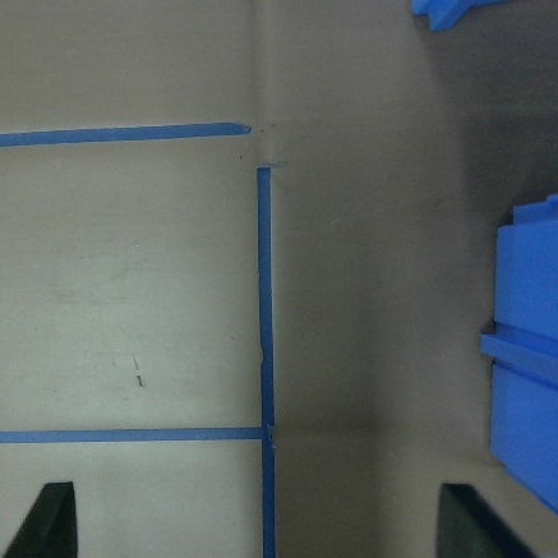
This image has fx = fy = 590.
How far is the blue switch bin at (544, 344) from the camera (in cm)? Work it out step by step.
Actual span ≈ 19.3 cm
Edge pixels: (540, 203), (540, 498)
Span in the image = 498 − 203 = 295 px
Distance from the camera = focal length × actual span ÷ span in the image = 590 × 19.3 ÷ 295 = 38.6 cm
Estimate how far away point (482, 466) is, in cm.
46.2
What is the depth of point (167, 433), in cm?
47.5
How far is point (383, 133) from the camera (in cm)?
44.2
